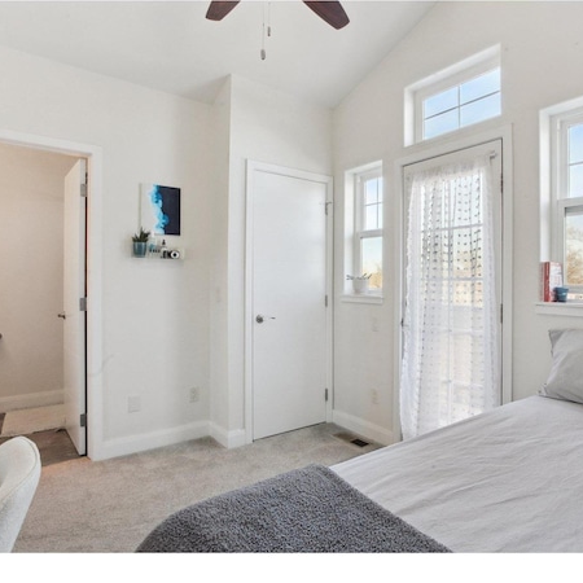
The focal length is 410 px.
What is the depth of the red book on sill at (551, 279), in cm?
222.5
